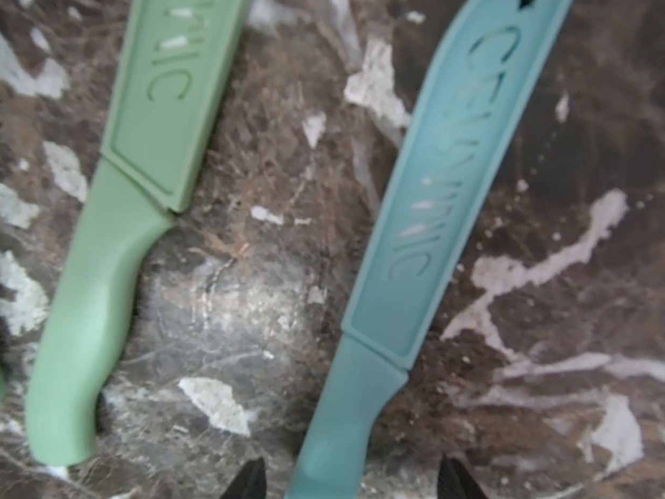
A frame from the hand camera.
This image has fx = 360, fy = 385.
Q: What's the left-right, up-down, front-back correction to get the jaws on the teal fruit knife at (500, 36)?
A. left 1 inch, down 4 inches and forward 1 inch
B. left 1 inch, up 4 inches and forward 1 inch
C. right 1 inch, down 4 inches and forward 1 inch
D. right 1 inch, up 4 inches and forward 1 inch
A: D
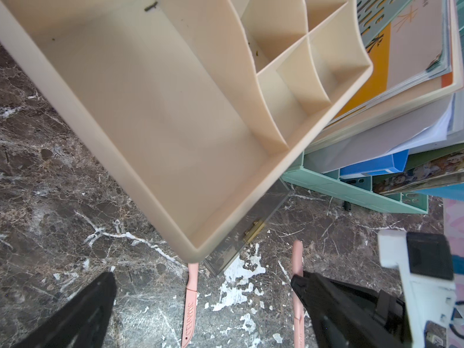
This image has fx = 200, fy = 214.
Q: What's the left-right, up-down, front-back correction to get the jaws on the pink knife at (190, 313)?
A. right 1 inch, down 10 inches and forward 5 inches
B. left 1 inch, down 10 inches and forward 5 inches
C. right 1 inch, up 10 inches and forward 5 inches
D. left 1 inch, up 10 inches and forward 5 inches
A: B
